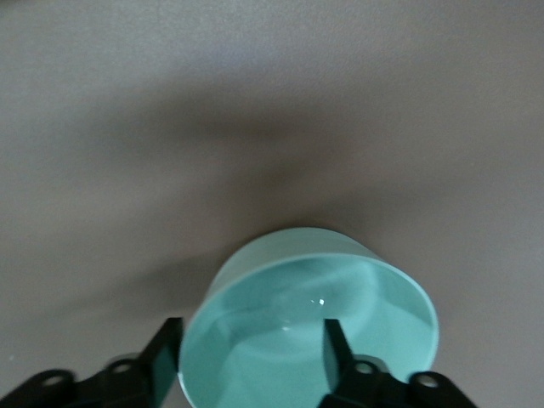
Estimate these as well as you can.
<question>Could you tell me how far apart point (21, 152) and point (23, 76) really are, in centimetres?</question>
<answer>About 3.2 centimeters</answer>
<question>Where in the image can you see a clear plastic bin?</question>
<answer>This photo doesn't show any clear plastic bin.</answer>
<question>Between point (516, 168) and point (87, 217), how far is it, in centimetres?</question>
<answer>About 21.6 centimeters</answer>
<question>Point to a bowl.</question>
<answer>(311, 320)</answer>
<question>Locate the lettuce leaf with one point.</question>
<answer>I can't tell, because I don't see any lettuce leaf.</answer>
